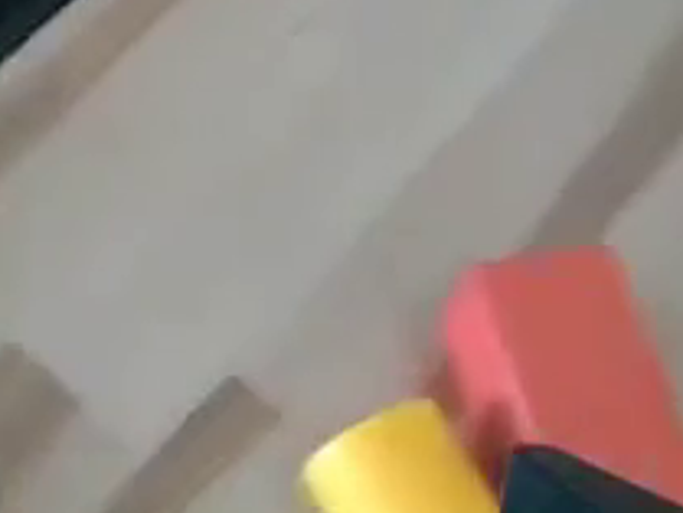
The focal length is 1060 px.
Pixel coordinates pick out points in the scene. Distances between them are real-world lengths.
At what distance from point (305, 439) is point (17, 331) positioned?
2.71 inches

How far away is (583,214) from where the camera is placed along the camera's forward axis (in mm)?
262

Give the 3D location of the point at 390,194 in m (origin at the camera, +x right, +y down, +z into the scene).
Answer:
(0.010, -0.014, 0.259)

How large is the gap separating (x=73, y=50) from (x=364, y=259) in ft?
0.307

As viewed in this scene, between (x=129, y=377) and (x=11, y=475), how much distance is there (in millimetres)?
33

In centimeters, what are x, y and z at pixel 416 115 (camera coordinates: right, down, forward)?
(1.7, -3.4, 27.0)

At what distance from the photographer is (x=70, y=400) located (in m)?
0.226

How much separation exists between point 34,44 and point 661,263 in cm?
16.2

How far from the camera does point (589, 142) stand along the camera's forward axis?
0.272 metres

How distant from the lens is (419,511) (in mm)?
197

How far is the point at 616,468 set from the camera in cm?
20.2

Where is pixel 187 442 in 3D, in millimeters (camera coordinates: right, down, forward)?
(-33, 40, 225)

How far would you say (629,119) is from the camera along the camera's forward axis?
0.908 ft

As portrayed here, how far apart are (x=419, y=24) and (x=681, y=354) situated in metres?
0.104

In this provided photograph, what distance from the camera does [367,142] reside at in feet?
0.870

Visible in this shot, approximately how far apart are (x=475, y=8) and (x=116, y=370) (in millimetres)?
135

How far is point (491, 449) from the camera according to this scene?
0.726ft

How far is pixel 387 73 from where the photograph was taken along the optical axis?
276 mm
